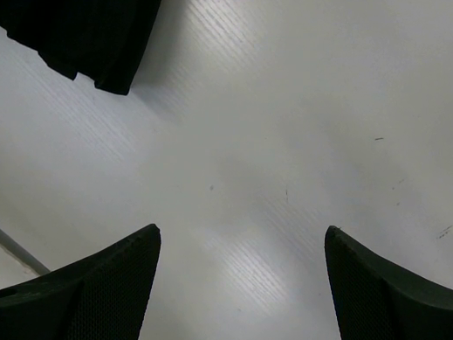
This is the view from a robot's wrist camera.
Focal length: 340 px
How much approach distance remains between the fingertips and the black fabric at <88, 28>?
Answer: Around 6.3 inches.
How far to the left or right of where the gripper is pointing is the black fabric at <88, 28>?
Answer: 4.5 inches to the left.
